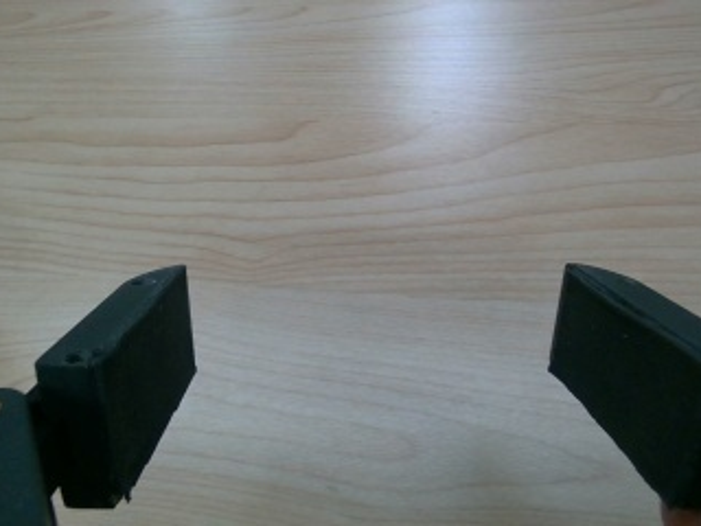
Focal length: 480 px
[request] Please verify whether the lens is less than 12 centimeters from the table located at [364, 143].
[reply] No
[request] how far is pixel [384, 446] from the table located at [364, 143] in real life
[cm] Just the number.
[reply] 12
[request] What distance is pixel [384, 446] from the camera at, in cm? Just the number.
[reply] 13
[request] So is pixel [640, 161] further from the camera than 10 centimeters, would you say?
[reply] Yes
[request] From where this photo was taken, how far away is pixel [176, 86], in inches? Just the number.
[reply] 9
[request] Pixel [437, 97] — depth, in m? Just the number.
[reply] 0.21
